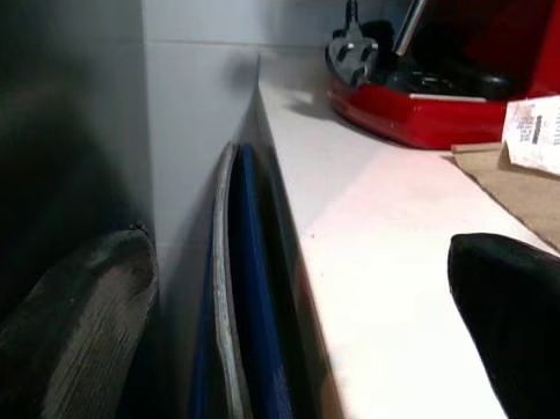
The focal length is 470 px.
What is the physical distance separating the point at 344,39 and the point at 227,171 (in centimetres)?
20.5

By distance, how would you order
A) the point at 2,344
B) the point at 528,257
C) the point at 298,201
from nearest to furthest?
the point at 2,344 → the point at 528,257 → the point at 298,201

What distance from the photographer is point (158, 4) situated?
1.637 feet

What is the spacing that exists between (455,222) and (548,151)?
148 mm

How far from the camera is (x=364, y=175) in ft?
1.064

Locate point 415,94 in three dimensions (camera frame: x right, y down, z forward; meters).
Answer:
(0.106, -0.090, 0.370)

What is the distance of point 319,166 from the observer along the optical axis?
1.088ft

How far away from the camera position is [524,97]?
37.5cm

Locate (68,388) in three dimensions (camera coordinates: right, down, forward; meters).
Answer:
(-0.028, 0.024, 0.062)

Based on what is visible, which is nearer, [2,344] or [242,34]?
[2,344]

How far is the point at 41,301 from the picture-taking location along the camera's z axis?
6.8cm

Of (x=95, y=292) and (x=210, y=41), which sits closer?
(x=95, y=292)

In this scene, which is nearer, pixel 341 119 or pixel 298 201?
pixel 298 201

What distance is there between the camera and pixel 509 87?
1.237 ft

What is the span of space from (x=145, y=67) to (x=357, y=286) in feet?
1.344

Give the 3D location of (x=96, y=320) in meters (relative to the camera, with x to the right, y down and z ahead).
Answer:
(-0.028, 0.017, 0.071)

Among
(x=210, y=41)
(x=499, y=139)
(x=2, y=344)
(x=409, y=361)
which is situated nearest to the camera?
(x=2, y=344)

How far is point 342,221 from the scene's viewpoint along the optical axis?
261 mm

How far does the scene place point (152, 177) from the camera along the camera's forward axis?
582 mm

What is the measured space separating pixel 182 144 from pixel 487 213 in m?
0.388

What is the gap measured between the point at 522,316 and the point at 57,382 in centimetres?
7.1

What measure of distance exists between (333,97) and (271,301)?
217mm

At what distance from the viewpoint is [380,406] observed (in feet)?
0.492
